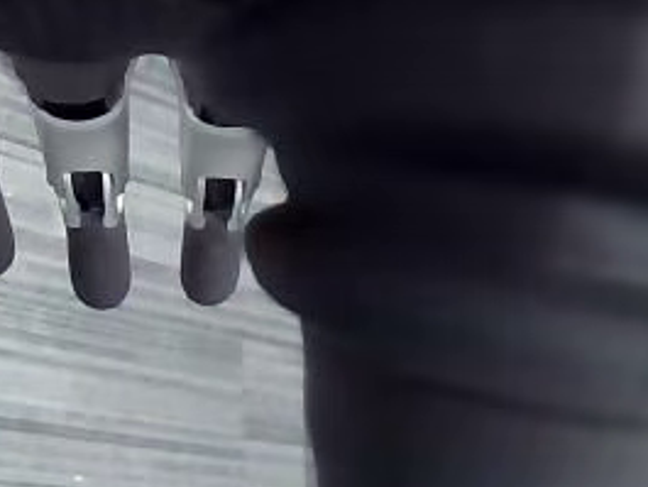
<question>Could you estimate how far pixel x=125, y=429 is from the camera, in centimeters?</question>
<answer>It's 67.5 cm away.</answer>
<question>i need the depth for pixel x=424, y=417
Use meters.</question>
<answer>Around 0.059 m.</answer>
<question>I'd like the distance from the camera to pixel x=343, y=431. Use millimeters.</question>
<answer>Roughly 64 mm.</answer>
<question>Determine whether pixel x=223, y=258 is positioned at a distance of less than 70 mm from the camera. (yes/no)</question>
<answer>No</answer>
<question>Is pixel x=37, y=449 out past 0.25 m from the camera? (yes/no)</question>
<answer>Yes</answer>
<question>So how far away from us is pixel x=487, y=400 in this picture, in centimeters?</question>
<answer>Around 5.6 cm.</answer>
